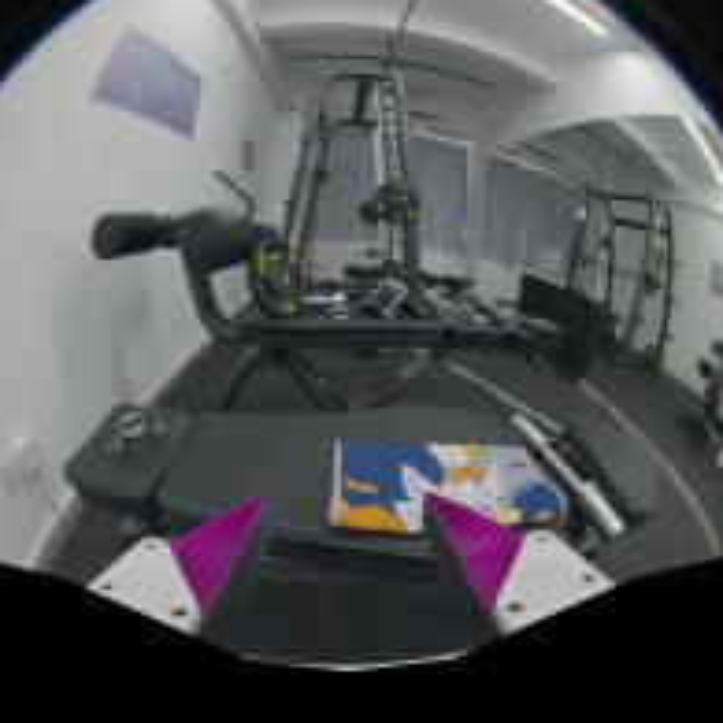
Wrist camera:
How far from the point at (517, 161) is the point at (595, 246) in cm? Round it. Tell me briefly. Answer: Looks like 186 centimetres.
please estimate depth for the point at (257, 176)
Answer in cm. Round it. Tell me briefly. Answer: Close to 293 centimetres.
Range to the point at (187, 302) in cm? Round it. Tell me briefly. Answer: 184 centimetres.
